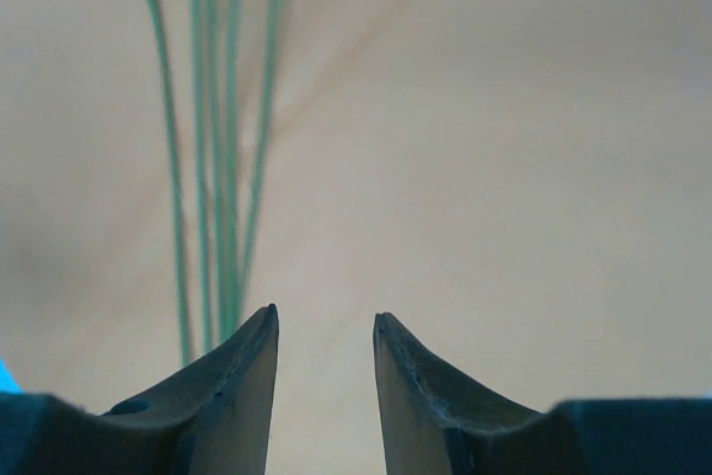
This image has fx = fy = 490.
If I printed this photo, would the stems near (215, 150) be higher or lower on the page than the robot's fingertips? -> Higher
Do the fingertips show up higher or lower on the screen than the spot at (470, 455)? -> Higher
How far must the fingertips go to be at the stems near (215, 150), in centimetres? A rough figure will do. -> About 22 centimetres
